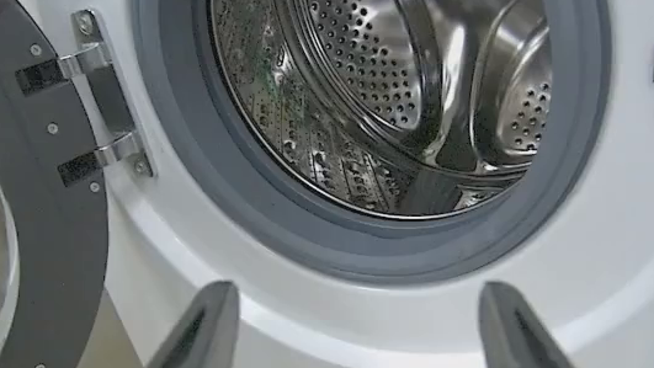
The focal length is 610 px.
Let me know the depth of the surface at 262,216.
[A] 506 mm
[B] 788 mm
A
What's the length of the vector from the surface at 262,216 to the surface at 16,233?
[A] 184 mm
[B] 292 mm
A
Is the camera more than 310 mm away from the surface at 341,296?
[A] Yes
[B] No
A
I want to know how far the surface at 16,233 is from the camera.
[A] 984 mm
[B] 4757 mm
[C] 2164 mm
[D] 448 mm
D
